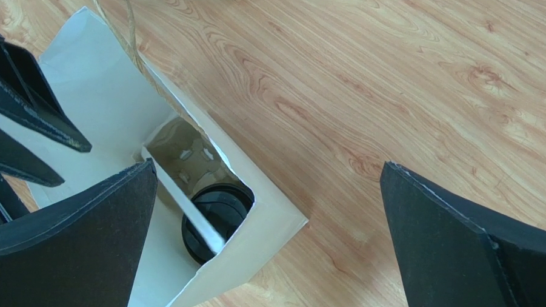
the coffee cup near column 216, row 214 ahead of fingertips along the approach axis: 10.3 centimetres
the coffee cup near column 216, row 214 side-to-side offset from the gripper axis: left 5.4 centimetres
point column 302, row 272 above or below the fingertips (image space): below
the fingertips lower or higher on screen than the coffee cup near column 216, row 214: higher
